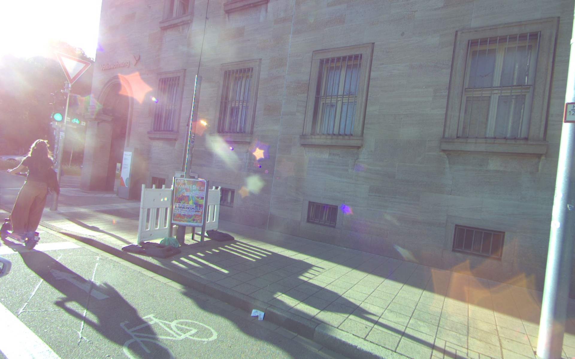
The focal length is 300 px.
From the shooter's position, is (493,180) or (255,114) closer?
(493,180)

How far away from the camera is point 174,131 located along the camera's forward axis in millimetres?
10516

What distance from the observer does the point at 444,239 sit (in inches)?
237

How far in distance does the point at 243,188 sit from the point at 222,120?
7.37ft

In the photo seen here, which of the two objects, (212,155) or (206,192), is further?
(212,155)

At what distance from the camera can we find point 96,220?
7.56 metres

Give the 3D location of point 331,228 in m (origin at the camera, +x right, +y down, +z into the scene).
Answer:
(1.05, 0.97, 7.30)

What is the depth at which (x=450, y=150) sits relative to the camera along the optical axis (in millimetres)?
6002

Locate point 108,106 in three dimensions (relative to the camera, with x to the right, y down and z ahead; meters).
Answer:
(-8.38, -3.64, 13.77)

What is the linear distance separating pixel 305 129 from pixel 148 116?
7.05m

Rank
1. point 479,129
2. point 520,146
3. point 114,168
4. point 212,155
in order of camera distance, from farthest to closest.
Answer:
1. point 114,168
2. point 212,155
3. point 479,129
4. point 520,146

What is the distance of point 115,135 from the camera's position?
47.2 ft

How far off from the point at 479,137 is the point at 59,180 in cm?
790

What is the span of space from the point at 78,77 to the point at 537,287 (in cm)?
1176

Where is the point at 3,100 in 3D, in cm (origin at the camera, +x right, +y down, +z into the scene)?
(-3037, -895, 3144)

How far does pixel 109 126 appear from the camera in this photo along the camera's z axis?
13.9 metres

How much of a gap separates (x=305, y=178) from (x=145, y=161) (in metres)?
7.01

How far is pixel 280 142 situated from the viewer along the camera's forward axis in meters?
8.22

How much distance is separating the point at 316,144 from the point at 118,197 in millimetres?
8900

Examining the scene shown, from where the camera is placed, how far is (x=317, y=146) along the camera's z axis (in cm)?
755

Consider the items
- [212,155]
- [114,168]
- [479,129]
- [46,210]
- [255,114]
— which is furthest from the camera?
[114,168]

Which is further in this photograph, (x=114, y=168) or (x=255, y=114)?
(x=114, y=168)

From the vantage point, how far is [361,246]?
687 cm
